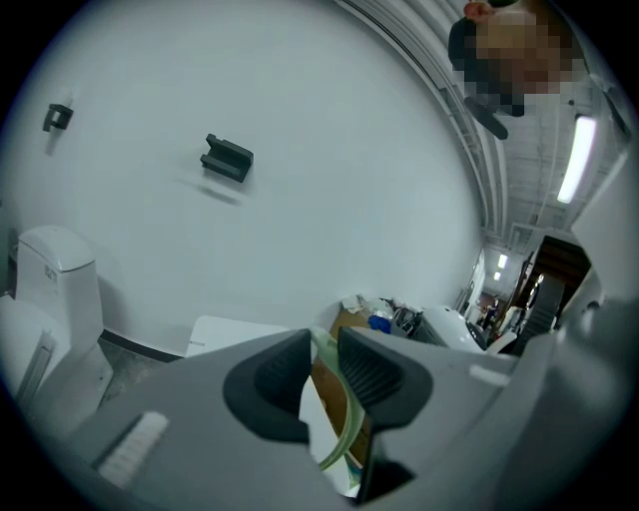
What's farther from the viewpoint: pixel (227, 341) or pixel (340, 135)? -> Pixel (340, 135) is deeper.
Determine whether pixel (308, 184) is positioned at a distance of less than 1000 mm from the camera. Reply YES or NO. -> YES
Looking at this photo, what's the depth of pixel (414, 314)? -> The camera is 660 mm from pixel (414, 314).
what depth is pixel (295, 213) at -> That's 626 mm.
